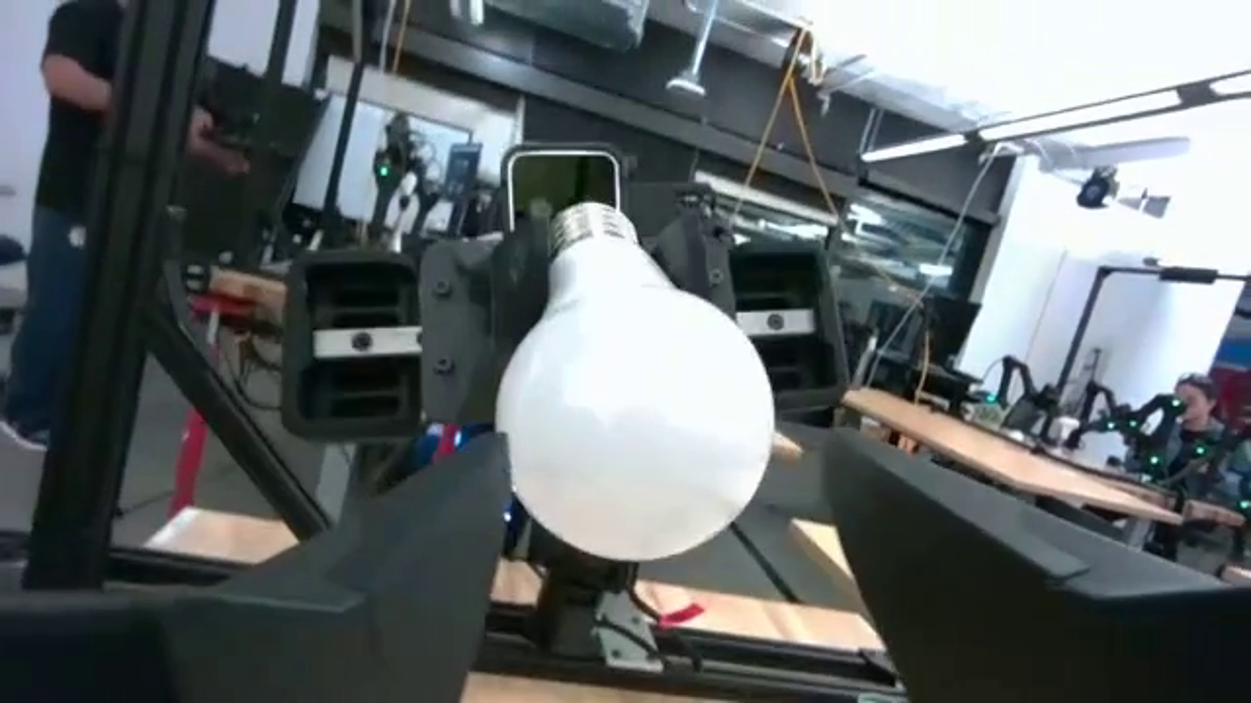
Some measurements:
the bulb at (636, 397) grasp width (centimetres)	5.2
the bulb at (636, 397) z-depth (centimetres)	11.6
